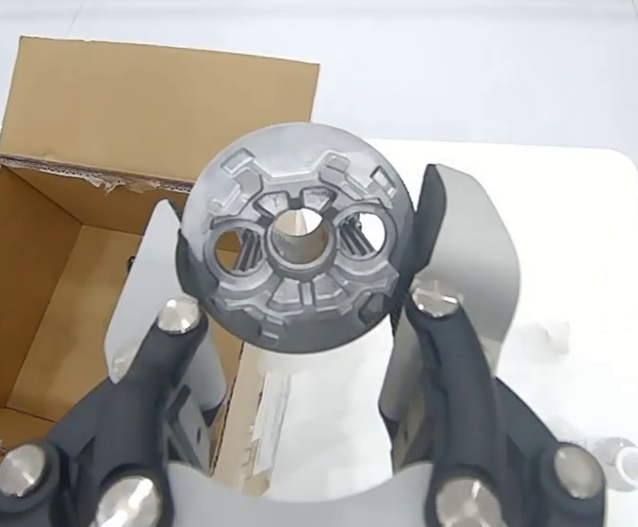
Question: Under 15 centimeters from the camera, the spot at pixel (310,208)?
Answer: yes

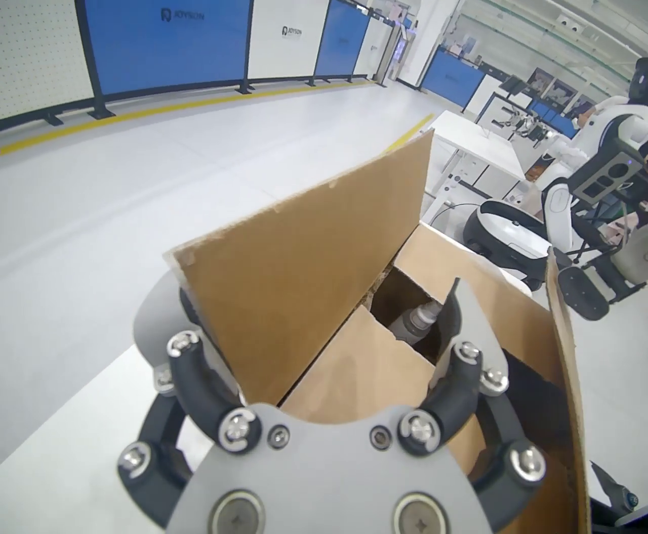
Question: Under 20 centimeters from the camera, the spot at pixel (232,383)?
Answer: yes

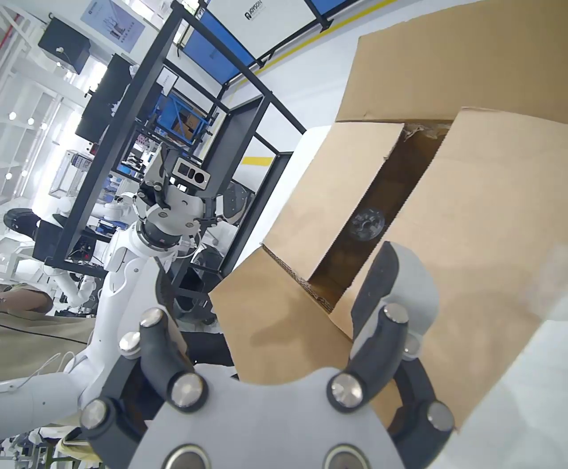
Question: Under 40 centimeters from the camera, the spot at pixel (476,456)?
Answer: yes

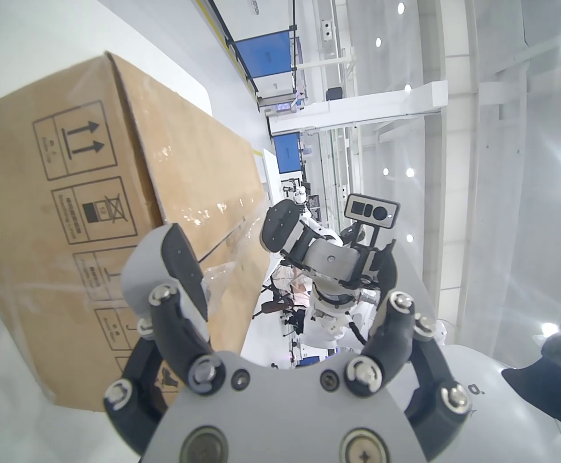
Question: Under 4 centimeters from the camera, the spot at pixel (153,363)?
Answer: no

